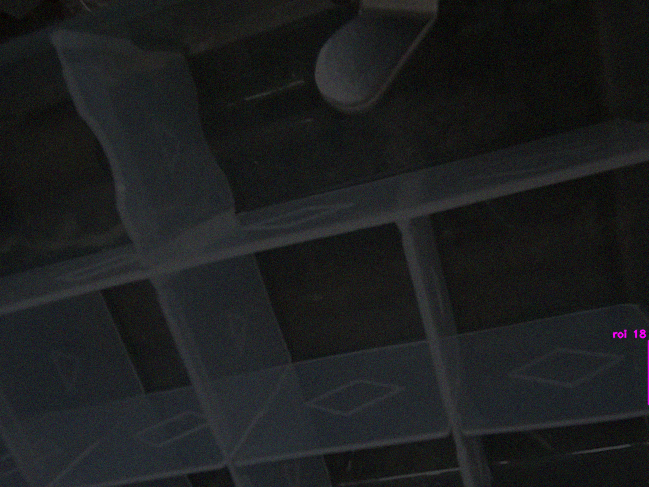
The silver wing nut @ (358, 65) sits 0.092m from the camera.
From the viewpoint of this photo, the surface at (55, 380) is 0.188m away.
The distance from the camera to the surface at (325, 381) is 0.175m.
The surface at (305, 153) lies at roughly 0.170m from the camera.
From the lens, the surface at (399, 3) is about 0.087m away.
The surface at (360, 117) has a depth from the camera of 0.161m.
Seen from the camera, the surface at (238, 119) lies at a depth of 0.172m.
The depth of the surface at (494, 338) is 0.163m.
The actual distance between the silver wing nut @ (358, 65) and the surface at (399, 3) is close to 0.014m.
